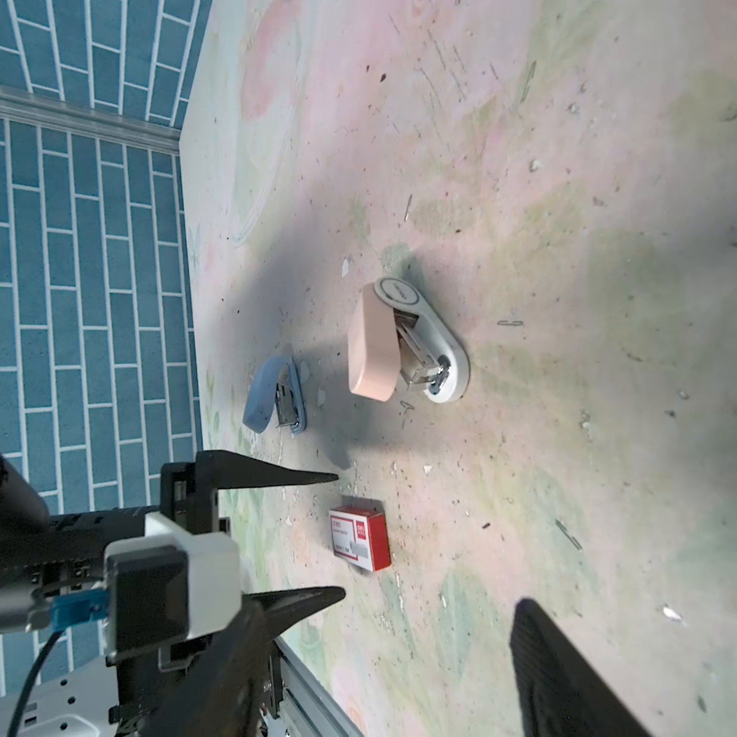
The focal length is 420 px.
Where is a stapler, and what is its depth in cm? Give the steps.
Pixel: (390, 320)
Edges: (407, 389), (410, 284)
Size in pixels = √((410 − 407)² + (389 − 284)²) = 105 px
True size ≈ 5.2 cm
Distance = focal length × true size ÷ size in pixels = 420 × 5.2 ÷ 105 = 20.8 cm
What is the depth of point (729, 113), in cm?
10.7
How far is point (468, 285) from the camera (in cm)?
18.5
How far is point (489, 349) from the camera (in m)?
0.178
